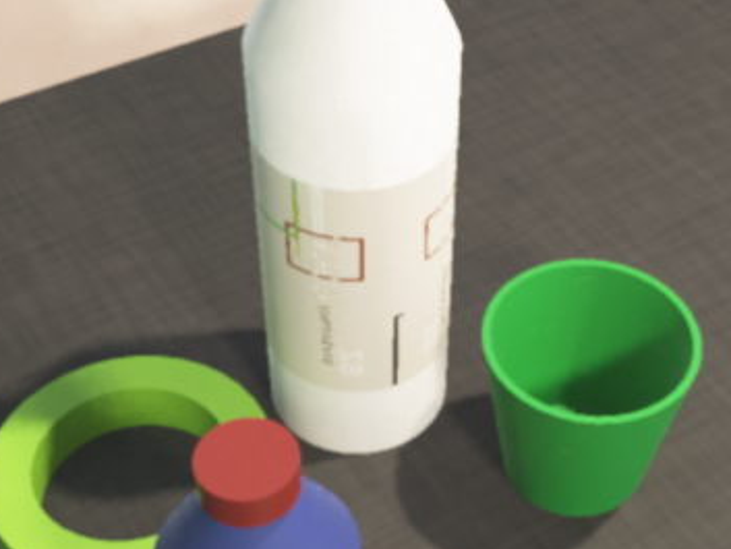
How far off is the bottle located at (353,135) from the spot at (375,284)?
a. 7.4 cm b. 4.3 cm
a
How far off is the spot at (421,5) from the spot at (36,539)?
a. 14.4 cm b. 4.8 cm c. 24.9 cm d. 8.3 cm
c
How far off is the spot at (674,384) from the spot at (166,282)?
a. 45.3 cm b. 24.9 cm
b
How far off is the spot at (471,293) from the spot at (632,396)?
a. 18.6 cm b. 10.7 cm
b
